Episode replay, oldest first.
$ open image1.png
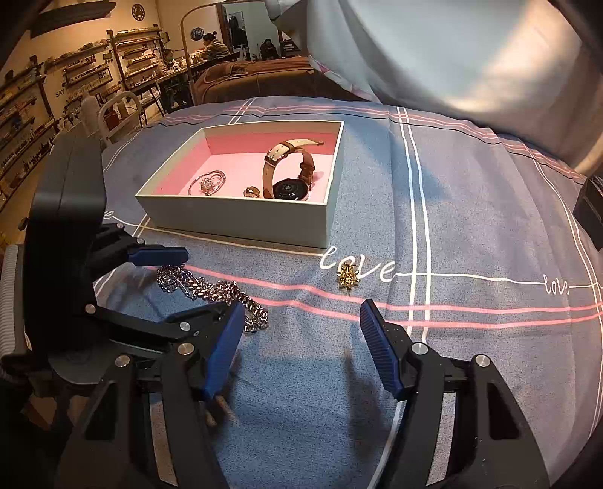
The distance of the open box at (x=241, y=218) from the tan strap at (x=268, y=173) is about 0.050 m.
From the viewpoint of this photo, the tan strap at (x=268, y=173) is 0.200 m away.
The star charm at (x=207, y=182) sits 0.263 m from the camera.
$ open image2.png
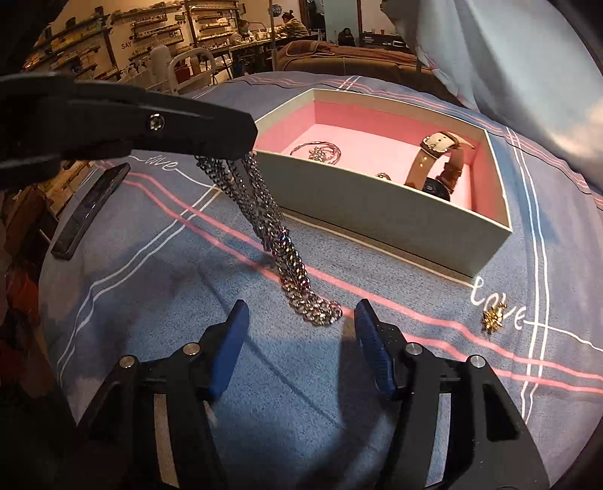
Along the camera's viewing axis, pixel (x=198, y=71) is 0.734 m out.
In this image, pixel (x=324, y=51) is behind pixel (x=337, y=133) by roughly 0.612 m.
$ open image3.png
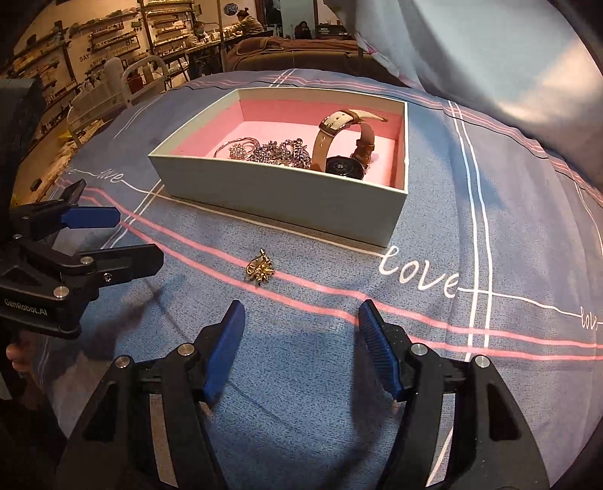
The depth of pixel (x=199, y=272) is 0.147 m.
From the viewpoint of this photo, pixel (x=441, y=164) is 0.198 m away.
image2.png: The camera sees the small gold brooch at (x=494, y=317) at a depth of 0.104 m.
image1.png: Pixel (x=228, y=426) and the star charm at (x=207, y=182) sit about 0.255 m from each other.
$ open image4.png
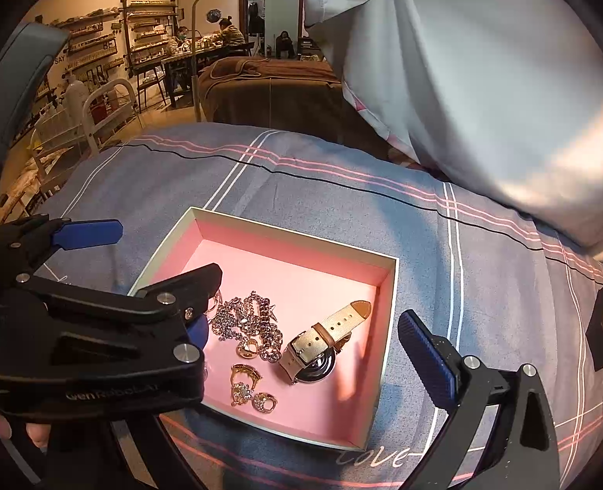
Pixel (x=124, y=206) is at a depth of 0.276 m.
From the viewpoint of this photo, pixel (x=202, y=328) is 0.091 m away.
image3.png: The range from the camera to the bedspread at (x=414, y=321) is 0.120 m.
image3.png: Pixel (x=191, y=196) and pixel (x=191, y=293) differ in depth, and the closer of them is pixel (x=191, y=293).
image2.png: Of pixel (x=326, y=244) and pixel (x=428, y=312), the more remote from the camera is pixel (x=326, y=244).
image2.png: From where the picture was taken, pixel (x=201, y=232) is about 0.173 m away.
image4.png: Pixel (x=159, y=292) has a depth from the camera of 0.073 m.
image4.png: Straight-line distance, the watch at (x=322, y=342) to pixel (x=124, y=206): 0.326 m.
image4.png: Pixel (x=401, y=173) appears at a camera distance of 0.327 m.
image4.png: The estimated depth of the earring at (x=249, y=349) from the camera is 0.181 m.
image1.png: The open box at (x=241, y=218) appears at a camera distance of 0.184 m.
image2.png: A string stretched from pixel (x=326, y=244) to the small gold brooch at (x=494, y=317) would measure 0.126 m.
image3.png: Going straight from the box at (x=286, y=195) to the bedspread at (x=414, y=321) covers 0.109 m.
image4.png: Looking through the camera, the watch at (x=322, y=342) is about 0.134 m away.
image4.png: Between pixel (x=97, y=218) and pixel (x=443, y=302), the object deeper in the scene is pixel (x=97, y=218).
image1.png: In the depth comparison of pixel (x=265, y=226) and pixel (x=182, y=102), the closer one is pixel (x=265, y=226).
